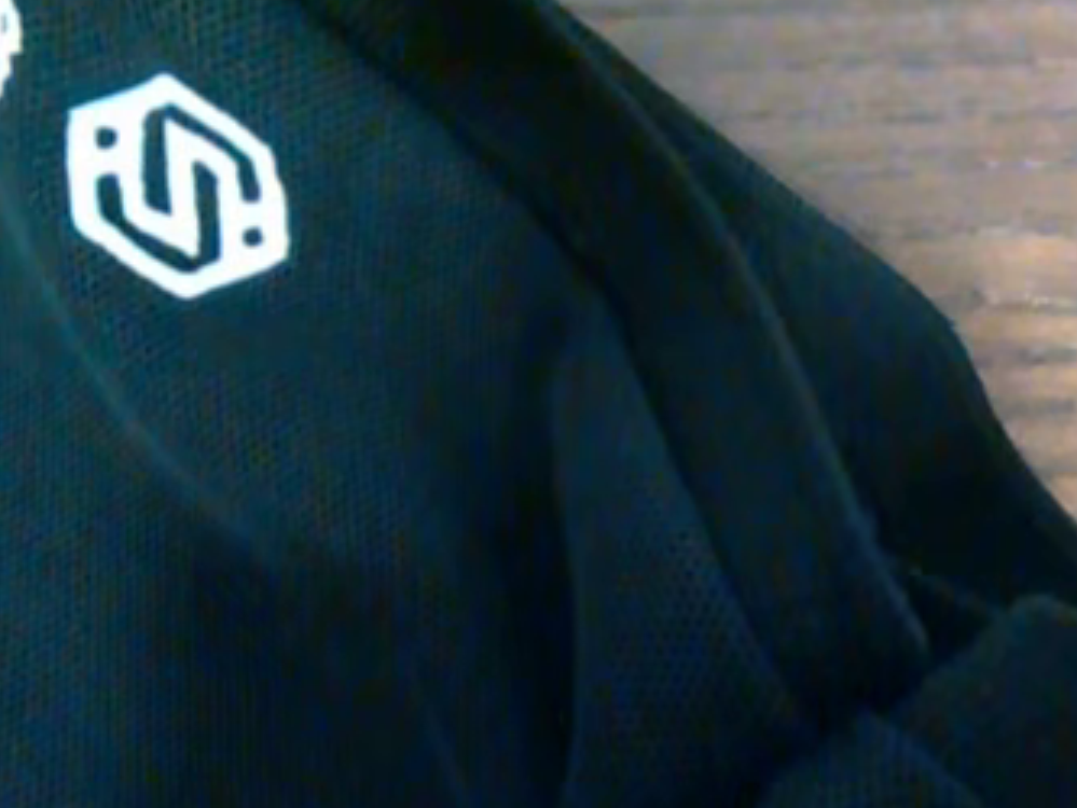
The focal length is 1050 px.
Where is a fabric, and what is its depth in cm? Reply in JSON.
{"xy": [422, 531], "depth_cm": 10.5}
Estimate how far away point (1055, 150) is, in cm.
10.9
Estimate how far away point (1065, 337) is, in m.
0.107
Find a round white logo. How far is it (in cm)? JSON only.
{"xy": [163, 231], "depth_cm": 10.4}
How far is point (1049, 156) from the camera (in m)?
0.109
